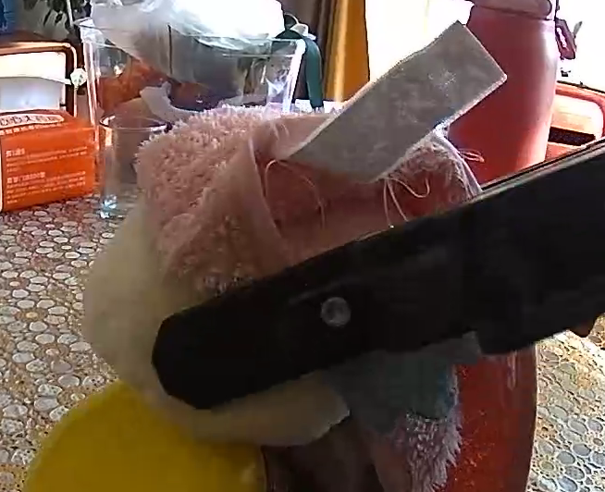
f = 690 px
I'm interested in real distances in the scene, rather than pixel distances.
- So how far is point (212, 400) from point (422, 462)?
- 40 millimeters.
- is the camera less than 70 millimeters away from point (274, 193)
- No.
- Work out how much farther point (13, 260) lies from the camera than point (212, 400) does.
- 329 millimeters.
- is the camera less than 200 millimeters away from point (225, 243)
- Yes.
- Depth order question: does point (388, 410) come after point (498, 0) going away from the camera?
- No.
